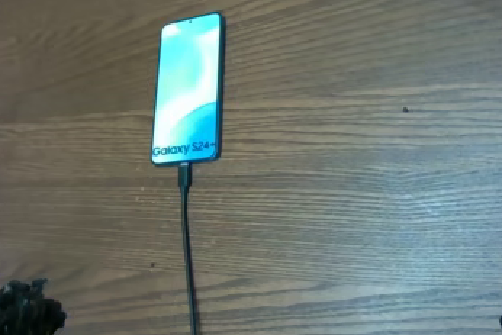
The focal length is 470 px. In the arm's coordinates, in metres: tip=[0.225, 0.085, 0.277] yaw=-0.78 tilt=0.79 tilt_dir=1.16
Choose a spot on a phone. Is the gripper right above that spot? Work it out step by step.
Phone: pixel (190, 61)
Where the gripper would land: (413, 289)
Offset right in the image ≈ -0.205 m
Offset up in the image ≈ 0.219 m
Image right, in the arm's axes = (cos(yaw), sin(yaw)) = (cos(-0.78), sin(-0.78)) = (0.711, -0.703)
Image up, in the arm's axes = (-sin(yaw), cos(yaw)) = (0.703, 0.711)
Move = offset right × image right + offset up × image up = -0.205 × (0.711, -0.703) + 0.219 × (0.703, 0.711) = (0.008, 0.300) m
Goal = tip + move = (0.225, 0.085) + (0.008, 0.300) = (0.233, 0.385) m
Distance to move = √(0.008² + 0.300²) = 0.300 m
Lined up (within 0.02 m)? 0.300 ≥ 0.02, so no
